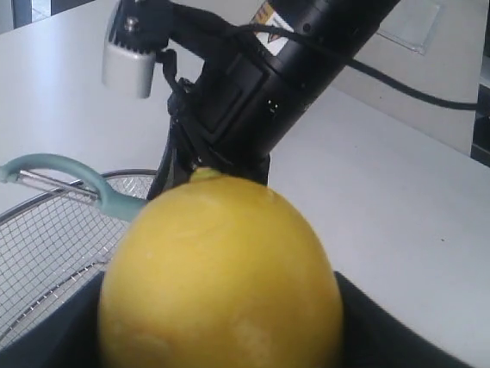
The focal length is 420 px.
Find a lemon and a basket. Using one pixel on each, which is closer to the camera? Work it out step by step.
Lemon: pixel (220, 306), depth ≈ 7.9 cm
Basket: pixel (10, 273), depth ≈ 32.8 cm
Comparison: 7.9 < 32.8
Answer: lemon
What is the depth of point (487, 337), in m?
0.414
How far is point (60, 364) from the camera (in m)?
0.074
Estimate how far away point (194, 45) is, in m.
0.249
